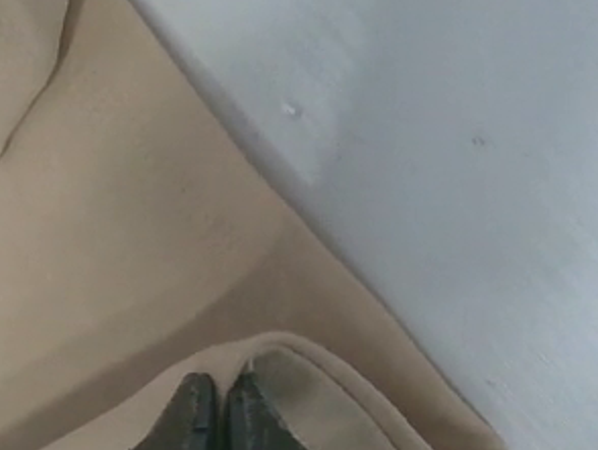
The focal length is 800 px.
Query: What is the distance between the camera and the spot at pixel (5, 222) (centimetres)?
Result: Roughly 18.8 centimetres
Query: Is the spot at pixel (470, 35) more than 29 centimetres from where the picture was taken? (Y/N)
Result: N
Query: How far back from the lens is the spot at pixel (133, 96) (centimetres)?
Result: Roughly 16.7 centimetres
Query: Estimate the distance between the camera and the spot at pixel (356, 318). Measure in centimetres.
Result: Roughly 16.8 centimetres
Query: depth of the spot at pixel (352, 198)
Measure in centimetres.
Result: Roughly 16.0 centimetres
